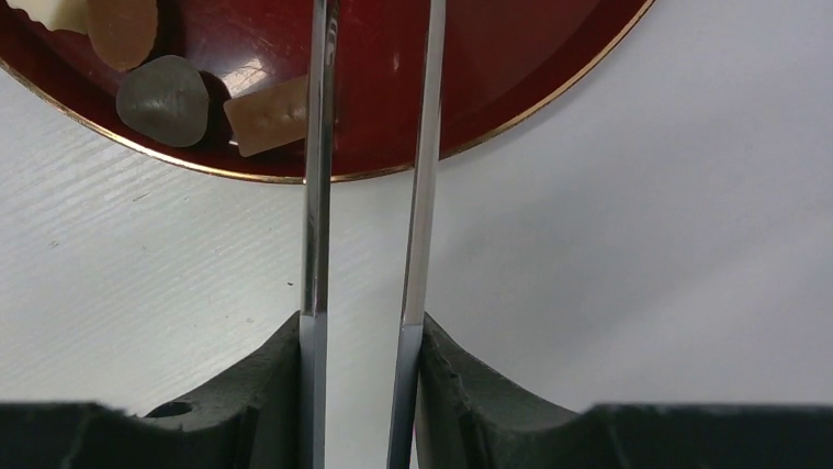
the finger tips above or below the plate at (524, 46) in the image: below
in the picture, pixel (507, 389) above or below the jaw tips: below
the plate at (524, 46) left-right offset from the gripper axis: right by 6.4 cm
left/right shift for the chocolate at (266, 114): left by 3.5 cm
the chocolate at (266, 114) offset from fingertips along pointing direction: 7.1 cm
